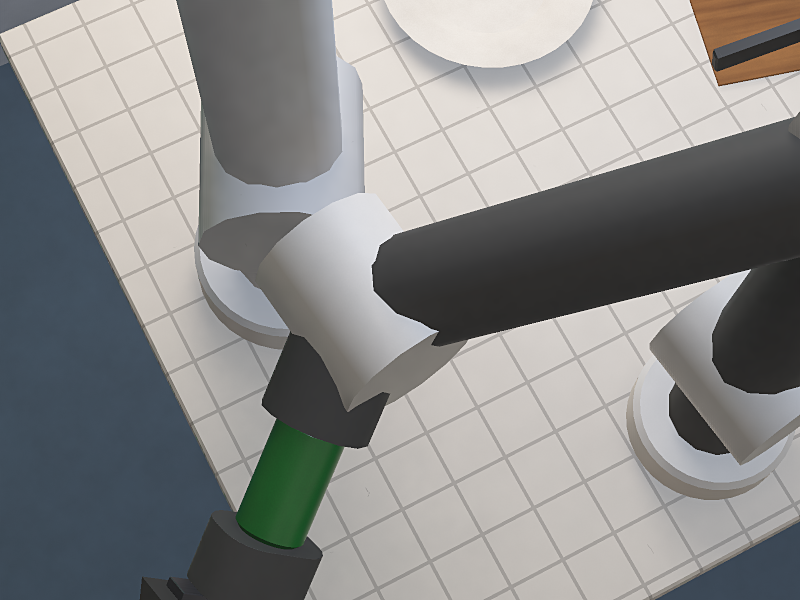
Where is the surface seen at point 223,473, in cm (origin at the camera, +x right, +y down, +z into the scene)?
(-11.6, 11.4, 104.7)

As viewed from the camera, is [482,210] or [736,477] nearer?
[482,210]

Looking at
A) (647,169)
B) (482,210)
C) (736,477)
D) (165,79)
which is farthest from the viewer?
(165,79)

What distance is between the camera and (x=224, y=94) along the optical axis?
0.799 m

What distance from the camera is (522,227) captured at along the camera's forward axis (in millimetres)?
774

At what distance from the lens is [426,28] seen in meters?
1.155

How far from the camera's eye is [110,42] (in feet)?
3.795

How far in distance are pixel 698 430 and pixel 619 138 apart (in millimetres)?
246

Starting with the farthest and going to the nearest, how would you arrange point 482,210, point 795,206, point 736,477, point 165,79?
point 165,79 → point 736,477 → point 482,210 → point 795,206

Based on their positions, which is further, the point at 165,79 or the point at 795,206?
the point at 165,79

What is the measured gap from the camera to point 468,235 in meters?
0.791

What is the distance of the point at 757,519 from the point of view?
104.8 cm

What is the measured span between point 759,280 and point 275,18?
0.293 meters

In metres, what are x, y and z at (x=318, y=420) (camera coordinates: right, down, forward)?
(-0.042, 0.063, 0.831)

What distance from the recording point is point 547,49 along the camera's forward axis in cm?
114.8

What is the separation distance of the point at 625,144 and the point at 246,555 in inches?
17.96

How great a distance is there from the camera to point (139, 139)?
1.130 metres

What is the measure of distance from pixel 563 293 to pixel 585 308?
2.1cm

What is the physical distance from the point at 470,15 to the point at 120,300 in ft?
2.288

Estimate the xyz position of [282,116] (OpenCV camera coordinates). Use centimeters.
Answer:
(-6.0, -9.4, 81.5)

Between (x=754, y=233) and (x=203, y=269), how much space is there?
448 millimetres

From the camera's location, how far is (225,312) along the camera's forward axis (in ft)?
3.454
